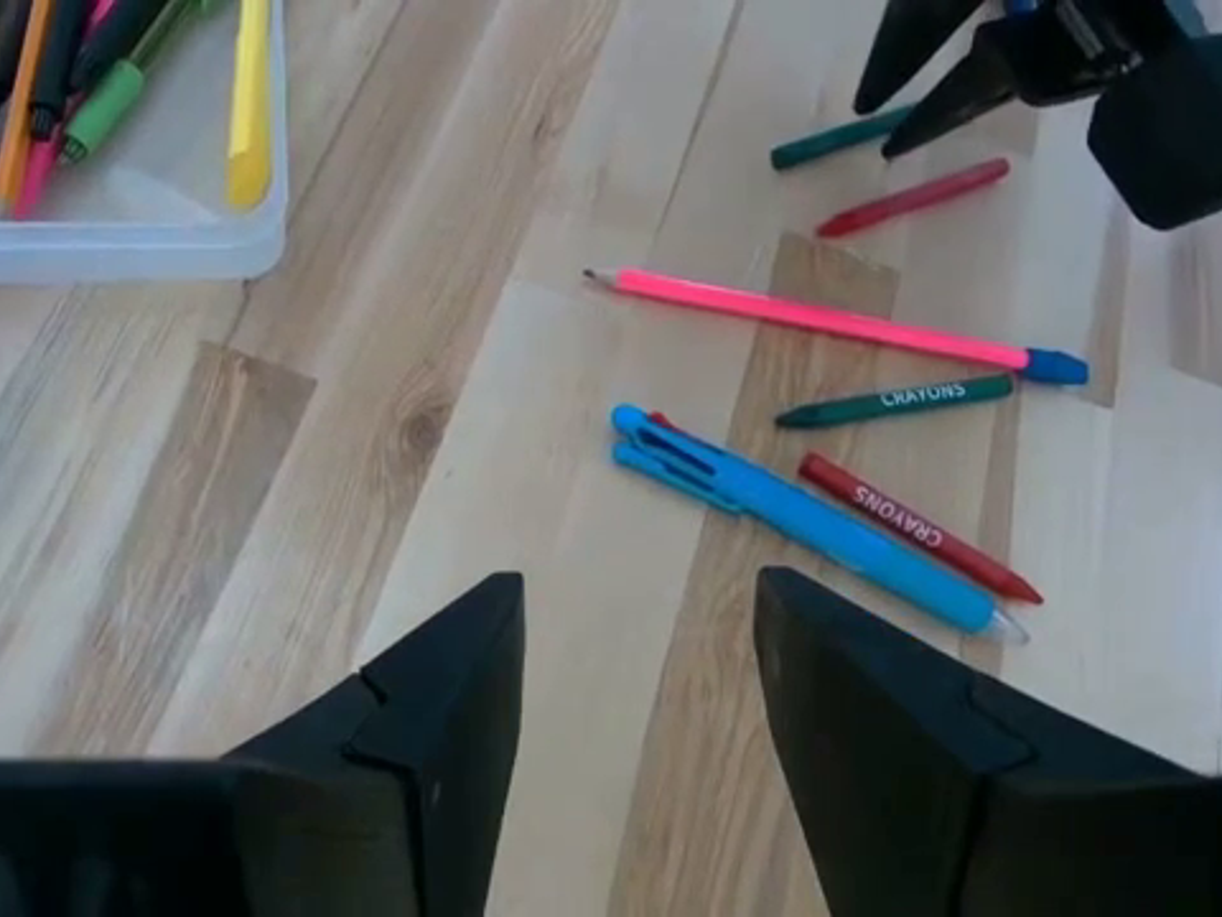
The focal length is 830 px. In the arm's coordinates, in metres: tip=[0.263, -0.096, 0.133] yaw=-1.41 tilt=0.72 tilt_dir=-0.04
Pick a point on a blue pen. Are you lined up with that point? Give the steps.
Blue pen: pixel (808, 510)
Going straight down, the gripper lands at: (525, 700)
Error right in the picture ≈ 0.086 m
Error up in the picture ≈ 0.057 m
Picture right, in the arm's axes = (cos(yaw), sin(yaw)) = (cos(-1.41), sin(-1.41)) = (0.160, -0.987)
Picture up, in the arm's axes = (-sin(yaw), cos(yaw)) = (0.987, 0.160)
Move = error right * picture right + error up * picture up = 0.086 * (0.160, -0.987) + 0.057 * (0.987, 0.160) = (0.070, -0.076) m
Goal = tip + move = (0.263, -0.096) + (0.070, -0.076) = (0.333, -0.172) m
Distance to move = sqrt(0.070^2 + (-0.076)^2) = 0.103 m
Lined up (within 0.02 m)? 0.103 >= 0.02, so no
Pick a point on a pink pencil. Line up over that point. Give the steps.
Pink pencil: pixel (821, 322)
Going straight down, the gripper lands at: (525, 700)
Error right in the picture ≈ 0.101 m
Error up in the picture ≈ 0.127 m
Picture right, in the arm's axes = (cos(yaw), sin(yaw)) = (cos(-1.41), sin(-1.41)) = (0.160, -0.987)
Picture up, in the arm's axes = (-sin(yaw), cos(yaw)) = (0.987, 0.160)
Move = error right * picture right + error up * picture up = 0.101 * (0.160, -0.987) + 0.127 * (0.987, 0.160) = (0.142, -0.079) m
Goal = tip + move = (0.263, -0.096) + (0.142, -0.079) = (0.405, -0.175) m
Distance to move = sqrt(0.142^2 + (-0.079)^2) = 0.162 m
Lined up already (within 0.02 m)? 0.162 >= 0.02, so no
